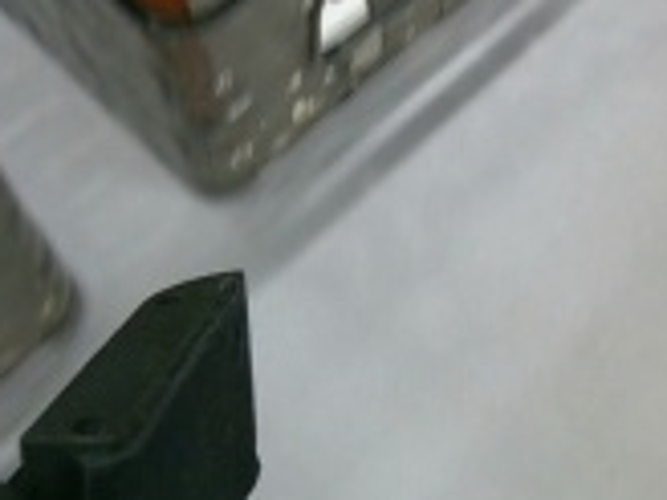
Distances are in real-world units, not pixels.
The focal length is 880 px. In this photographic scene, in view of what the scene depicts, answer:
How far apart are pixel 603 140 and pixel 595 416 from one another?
0.08 meters

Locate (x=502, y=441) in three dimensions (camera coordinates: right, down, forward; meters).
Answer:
(0.042, 0.047, 0.210)

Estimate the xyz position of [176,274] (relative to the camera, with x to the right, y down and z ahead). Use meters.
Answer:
(-0.038, 0.006, 0.224)

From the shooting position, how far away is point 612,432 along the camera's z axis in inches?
8.30

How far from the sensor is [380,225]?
0.23 metres

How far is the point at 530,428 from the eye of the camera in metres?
0.21

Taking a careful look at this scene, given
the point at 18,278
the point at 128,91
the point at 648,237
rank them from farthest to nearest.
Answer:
the point at 648,237 → the point at 128,91 → the point at 18,278

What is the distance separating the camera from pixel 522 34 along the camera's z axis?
0.25m

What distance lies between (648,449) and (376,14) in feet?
0.41

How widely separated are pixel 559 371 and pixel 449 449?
3.4cm

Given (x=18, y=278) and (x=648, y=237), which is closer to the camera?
(x=18, y=278)

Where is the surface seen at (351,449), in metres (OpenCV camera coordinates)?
(0.005, 0.047, 0.209)

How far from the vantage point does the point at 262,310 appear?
0.728 ft

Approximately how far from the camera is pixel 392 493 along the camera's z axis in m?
0.20

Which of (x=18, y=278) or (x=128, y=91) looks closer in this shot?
(x=18, y=278)

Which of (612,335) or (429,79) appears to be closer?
(612,335)

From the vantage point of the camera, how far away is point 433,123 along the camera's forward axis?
0.24 meters

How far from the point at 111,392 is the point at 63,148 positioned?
0.562ft

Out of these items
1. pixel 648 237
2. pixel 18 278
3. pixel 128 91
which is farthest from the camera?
pixel 648 237

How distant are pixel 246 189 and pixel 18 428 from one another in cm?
7.8

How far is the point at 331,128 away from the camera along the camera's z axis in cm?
23.9

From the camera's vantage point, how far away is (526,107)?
0.798ft

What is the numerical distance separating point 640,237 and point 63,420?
18.9 centimetres
